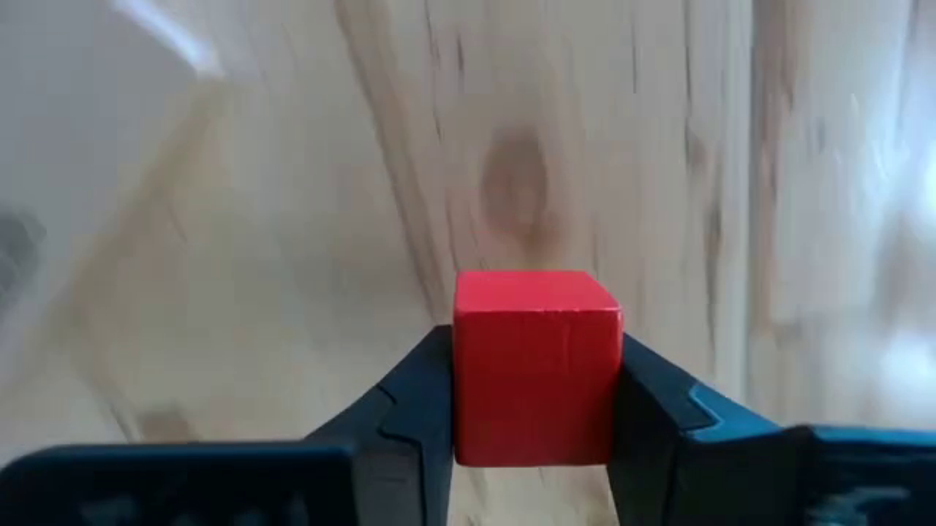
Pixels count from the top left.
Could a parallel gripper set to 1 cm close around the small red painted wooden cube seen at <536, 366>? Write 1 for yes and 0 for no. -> 0
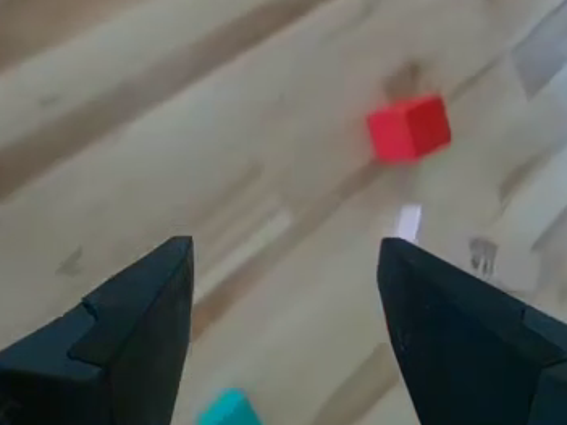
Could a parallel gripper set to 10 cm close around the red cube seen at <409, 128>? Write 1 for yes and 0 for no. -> 1
